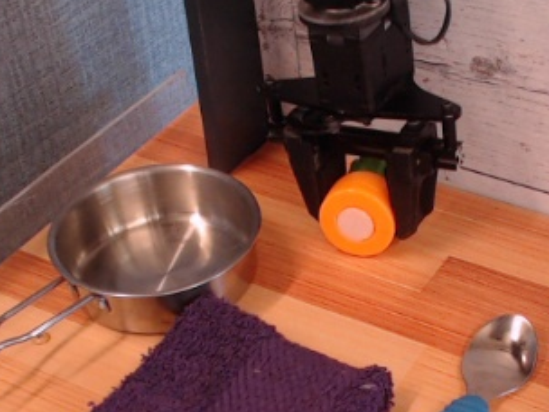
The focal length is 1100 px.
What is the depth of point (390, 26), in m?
0.491
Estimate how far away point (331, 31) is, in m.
0.464
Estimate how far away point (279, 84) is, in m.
0.520
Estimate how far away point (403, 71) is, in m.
0.513
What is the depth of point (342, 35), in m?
0.473
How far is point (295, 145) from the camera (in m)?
0.520
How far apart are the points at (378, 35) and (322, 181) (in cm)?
8.5
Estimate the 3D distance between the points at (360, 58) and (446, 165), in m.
0.062
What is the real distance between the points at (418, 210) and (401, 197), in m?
0.010
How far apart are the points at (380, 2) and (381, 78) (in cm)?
3.5
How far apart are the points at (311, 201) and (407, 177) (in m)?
0.060
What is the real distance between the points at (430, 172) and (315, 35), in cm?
8.7
